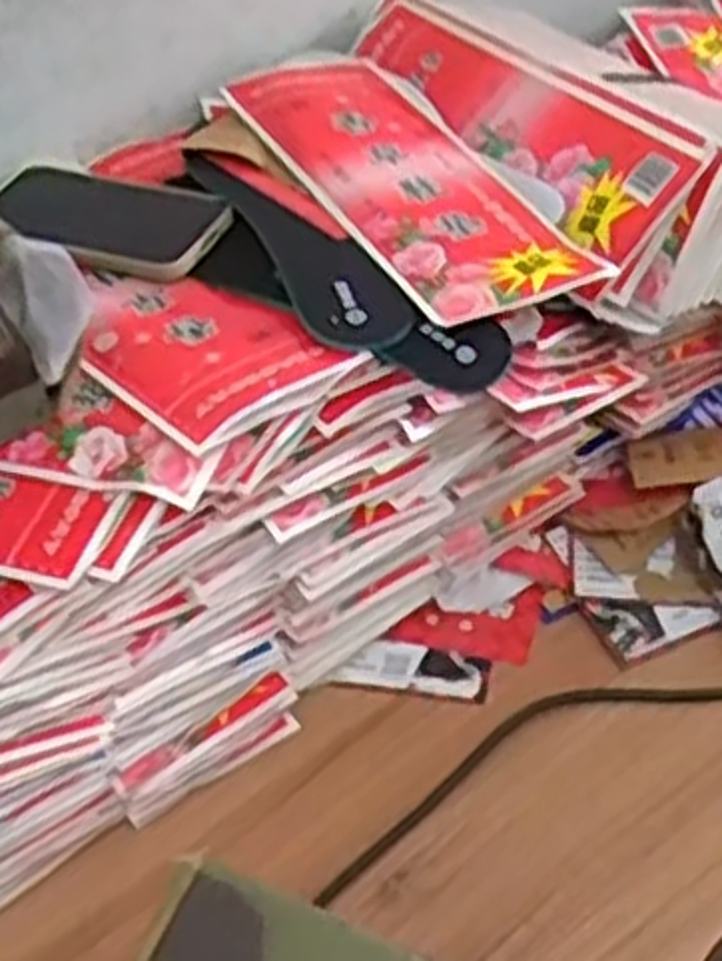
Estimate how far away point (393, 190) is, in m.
0.826
